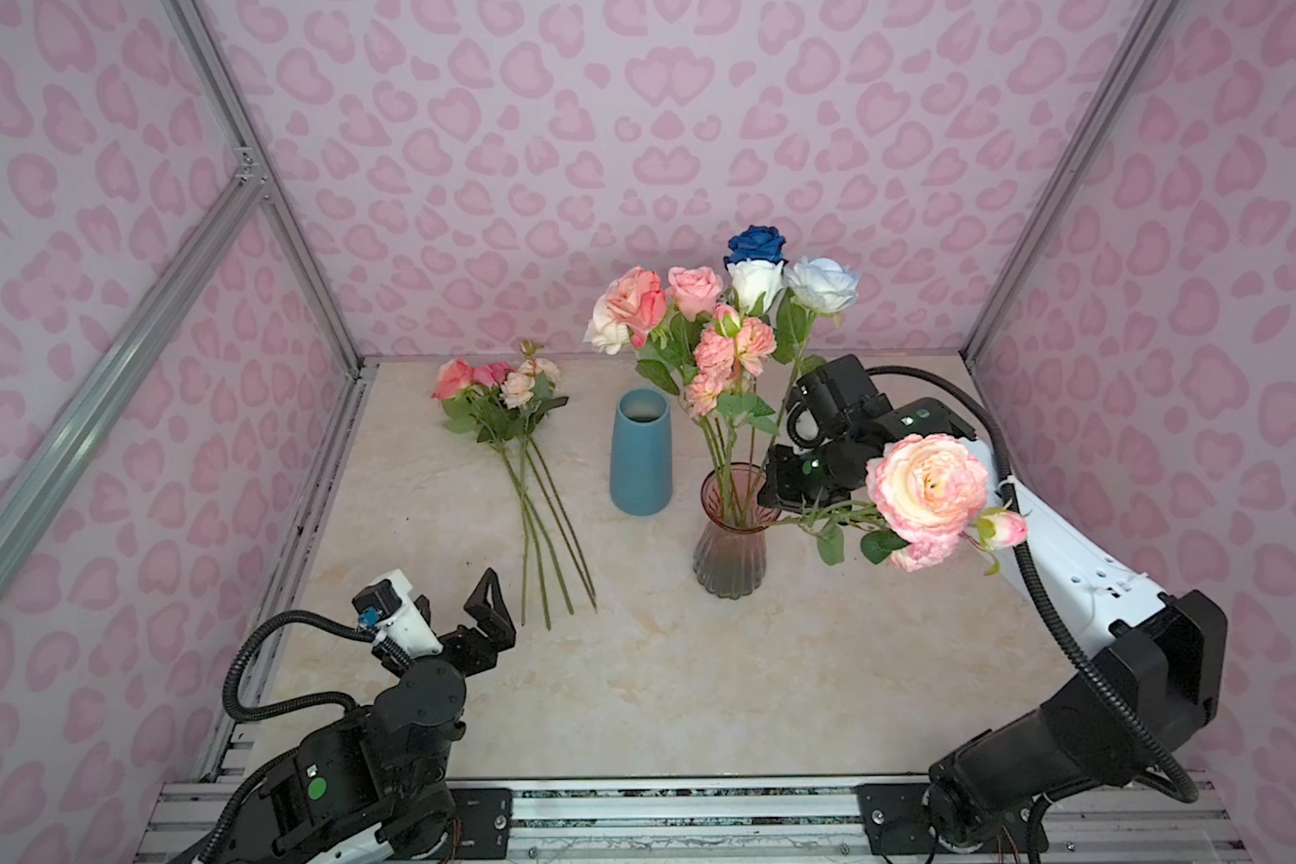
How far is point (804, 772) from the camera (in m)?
0.79
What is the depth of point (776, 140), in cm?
95.3
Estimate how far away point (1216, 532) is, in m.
0.77
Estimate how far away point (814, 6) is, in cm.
82.8
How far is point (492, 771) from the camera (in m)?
0.80
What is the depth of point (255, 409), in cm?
99.3
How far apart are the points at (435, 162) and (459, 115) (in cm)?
8.4
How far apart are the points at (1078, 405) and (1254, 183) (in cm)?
37.6
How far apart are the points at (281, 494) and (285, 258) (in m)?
0.38
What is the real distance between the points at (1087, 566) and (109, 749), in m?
0.96
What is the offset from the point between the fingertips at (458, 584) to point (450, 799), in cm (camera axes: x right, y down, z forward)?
1.2, 19.9, -7.6
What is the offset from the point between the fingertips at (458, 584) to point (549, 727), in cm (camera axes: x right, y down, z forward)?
9.3, 20.3, 8.5
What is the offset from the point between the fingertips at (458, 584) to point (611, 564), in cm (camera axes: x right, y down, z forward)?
16.8, 3.1, 22.8
